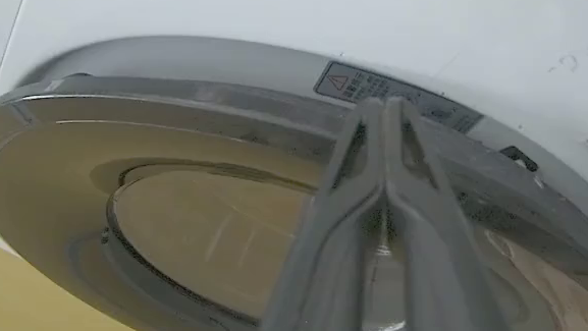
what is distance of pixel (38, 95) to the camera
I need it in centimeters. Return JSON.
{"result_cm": 24.2}

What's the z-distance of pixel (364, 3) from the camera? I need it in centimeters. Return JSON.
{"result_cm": 18.4}

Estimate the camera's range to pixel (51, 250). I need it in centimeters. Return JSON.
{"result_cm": 43.8}

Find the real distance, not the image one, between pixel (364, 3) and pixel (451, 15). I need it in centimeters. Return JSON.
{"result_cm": 3.4}

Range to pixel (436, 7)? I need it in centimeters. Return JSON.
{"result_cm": 17.5}

